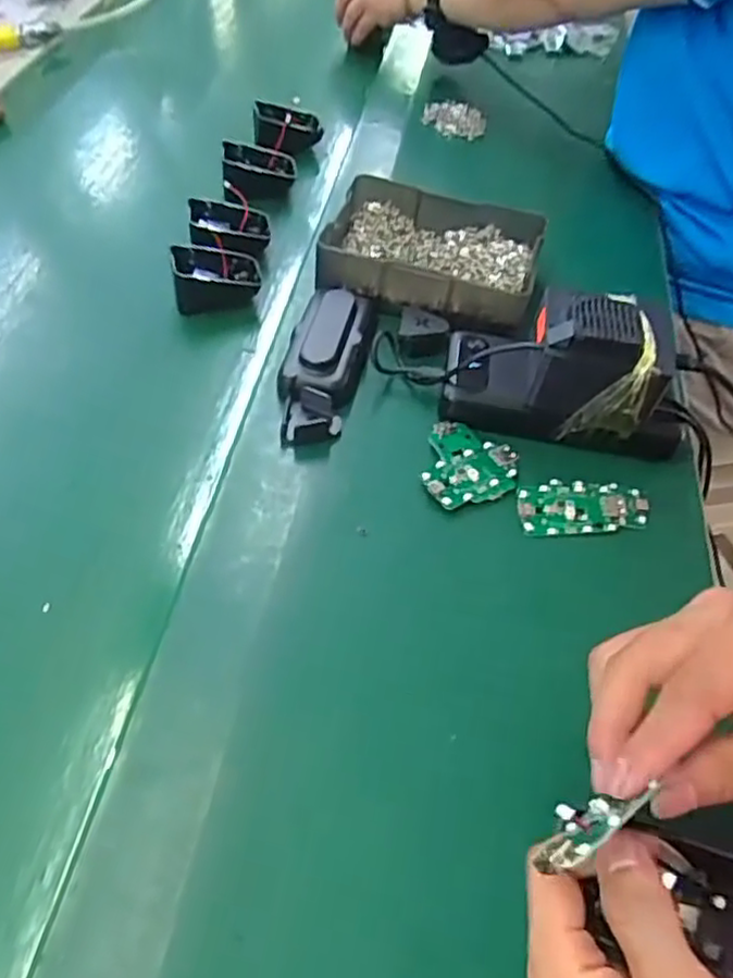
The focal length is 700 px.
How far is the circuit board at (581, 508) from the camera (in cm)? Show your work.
Opposite edges: (515, 508), (648, 505)
True size ≈ 8.1 cm
Size in the image = sqrt((648 - 515)^2 + (508 - 505)^2) = 133 px
Distance from the camera = focal length * true size / size in the image = 700 * 8.1 / 133 = 42.6 cm
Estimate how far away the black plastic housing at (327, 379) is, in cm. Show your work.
Opposite edges: (350, 291), (295, 449)
True size ≈ 11.5 cm
Size in the image = sqrt((350 - 295)^2 + (449 - 291)^2) = 167 px
Distance from the camera = focal length * true size / size in the image = 700 * 11.5 / 167 = 48.2 cm
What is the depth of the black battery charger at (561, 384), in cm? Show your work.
Opposite edges: (441, 387), (684, 426)
True size ≈ 15.5 cm
Size in the image = sqrt((684 - 441)^2 + (426 - 387)^2) = 246 px
Distance from the camera = focal length * true size / size in the image = 700 * 15.5 / 246 = 44.1 cm
